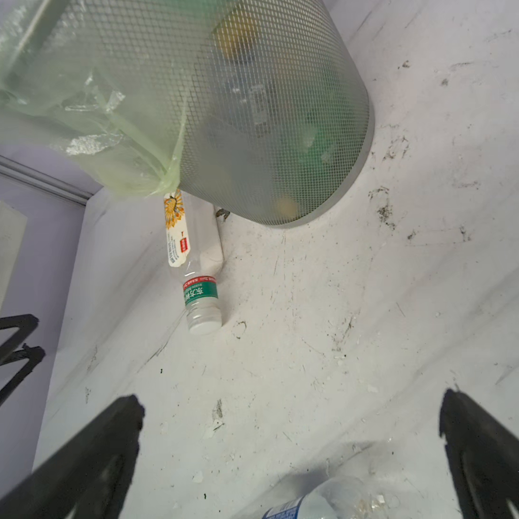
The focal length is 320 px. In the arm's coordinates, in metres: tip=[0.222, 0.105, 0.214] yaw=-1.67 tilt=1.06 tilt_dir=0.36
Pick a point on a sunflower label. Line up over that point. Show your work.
Sunflower label: at (176, 221)
Going straight down, the gripper lands at: (457, 399)
Error right in the image ≈ -0.293 m
Error up in the image ≈ 0.196 m
Image right, in the arm's axes = (cos(yaw), sin(yaw)) = (cos(-1.67), sin(-1.67)) = (-0.099, -0.995)
Image up, in the arm's axes = (-sin(yaw), cos(yaw)) = (0.995, -0.099)
Move = error right * image right + error up * image up = -0.293 * (-0.099, -0.995) + 0.196 * (0.995, -0.099) = (0.224, 0.272) m
Target = tip + move = (0.222, 0.105) + (0.224, 0.272) = (0.446, 0.377) m
Distance to move = sqrt(0.224^2 + 0.272^2) = 0.352 m
Lined up before moving (within 0.02 m)? 0.352 >= 0.02, so no
